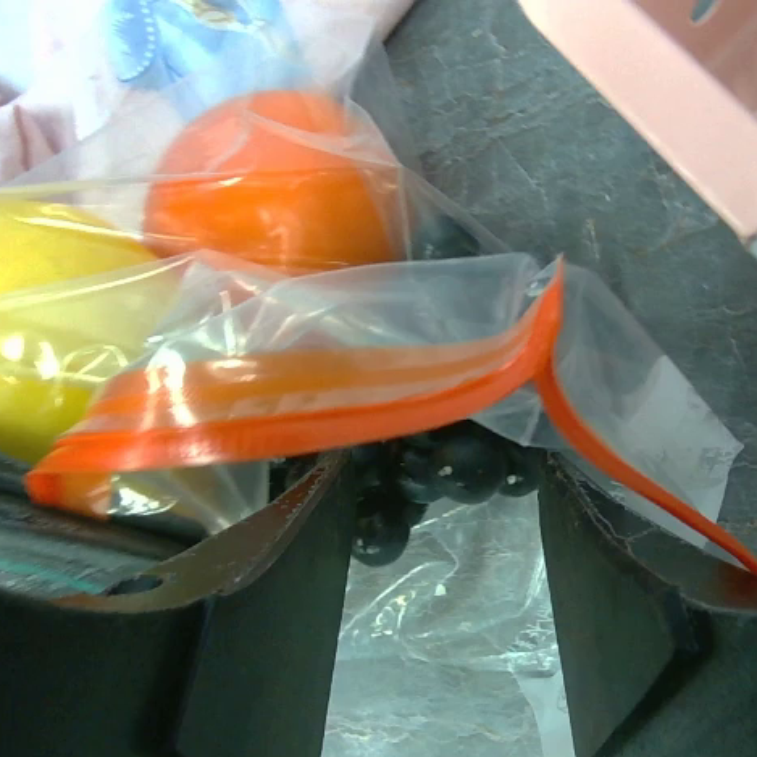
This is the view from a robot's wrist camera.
Measured at the fingertips, my distance to the orange fruit @ <271, 192> is 0.08 m.
In this image, the yellow fruit @ <25, 355> sits on the gripper's left.
